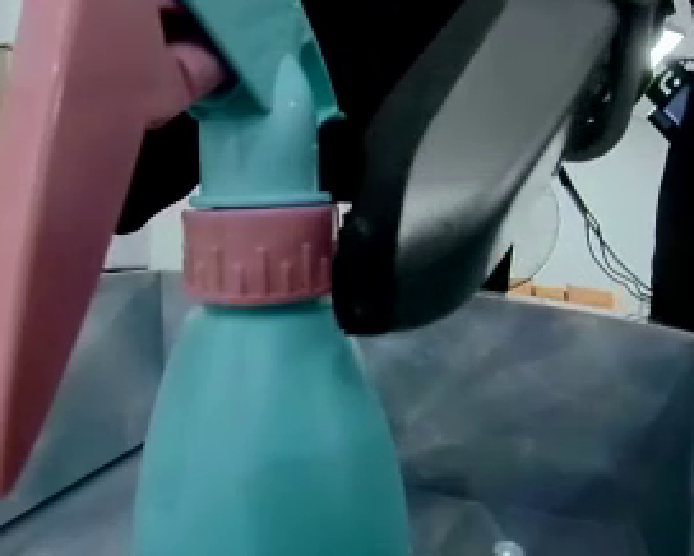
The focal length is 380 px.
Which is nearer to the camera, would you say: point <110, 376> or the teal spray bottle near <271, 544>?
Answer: The teal spray bottle near <271, 544> is nearer.
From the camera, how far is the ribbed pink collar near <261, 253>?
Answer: Around 4.6 cm.
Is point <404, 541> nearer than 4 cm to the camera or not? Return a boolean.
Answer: False
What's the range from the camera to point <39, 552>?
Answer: Somewhere near 11.9 cm.
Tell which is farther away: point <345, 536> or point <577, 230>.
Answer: Looks like point <577, 230>.
